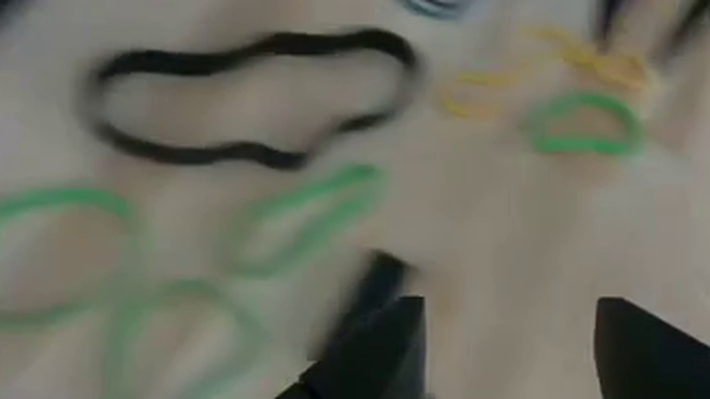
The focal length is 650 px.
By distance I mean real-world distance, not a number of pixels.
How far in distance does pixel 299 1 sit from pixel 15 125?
0.454ft

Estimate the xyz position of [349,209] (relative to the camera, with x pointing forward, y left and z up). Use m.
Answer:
(0.297, 0.001, -0.005)

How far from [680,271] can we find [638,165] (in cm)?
6.3

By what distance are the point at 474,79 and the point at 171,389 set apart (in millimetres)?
206

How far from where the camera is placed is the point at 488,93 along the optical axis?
1.114 ft

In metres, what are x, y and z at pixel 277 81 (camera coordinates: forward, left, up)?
(0.316, 0.034, 0.055)

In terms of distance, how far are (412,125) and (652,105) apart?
0.151 metres

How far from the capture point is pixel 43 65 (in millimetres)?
297

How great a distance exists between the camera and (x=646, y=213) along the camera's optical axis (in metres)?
0.329

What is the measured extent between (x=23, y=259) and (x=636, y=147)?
29.4 cm

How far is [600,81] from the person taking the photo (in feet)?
1.180

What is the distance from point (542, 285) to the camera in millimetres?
300

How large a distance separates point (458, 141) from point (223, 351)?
0.148 meters

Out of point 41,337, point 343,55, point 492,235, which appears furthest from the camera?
point 343,55

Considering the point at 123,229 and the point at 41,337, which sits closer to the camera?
the point at 41,337

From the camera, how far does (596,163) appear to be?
336 mm

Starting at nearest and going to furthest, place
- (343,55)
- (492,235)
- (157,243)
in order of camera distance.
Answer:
(157,243), (492,235), (343,55)

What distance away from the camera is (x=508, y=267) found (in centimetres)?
30.1

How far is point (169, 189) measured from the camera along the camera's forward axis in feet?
0.935

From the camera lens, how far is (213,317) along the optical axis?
0.267 m

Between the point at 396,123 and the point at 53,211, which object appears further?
the point at 396,123

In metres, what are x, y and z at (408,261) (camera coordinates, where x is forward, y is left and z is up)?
(0.291, -0.024, -0.028)
